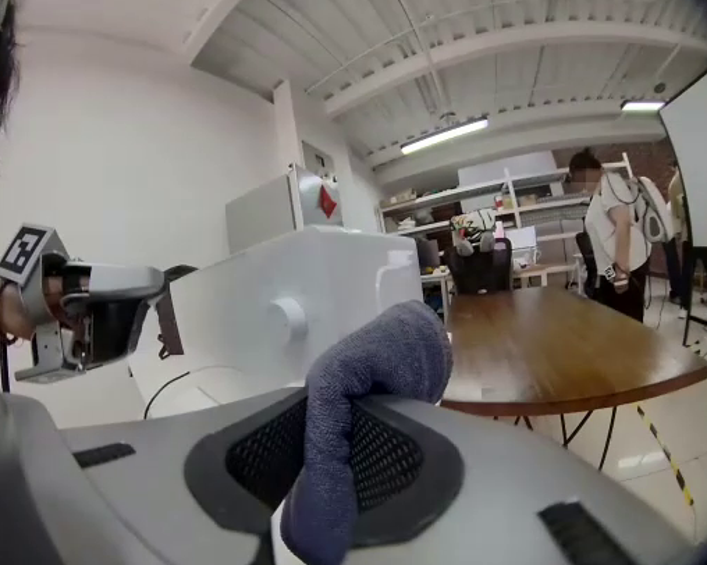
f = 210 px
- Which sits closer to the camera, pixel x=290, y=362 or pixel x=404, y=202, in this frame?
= pixel x=290, y=362
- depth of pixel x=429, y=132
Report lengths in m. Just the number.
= 2.87
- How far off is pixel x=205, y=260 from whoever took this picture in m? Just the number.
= 1.04
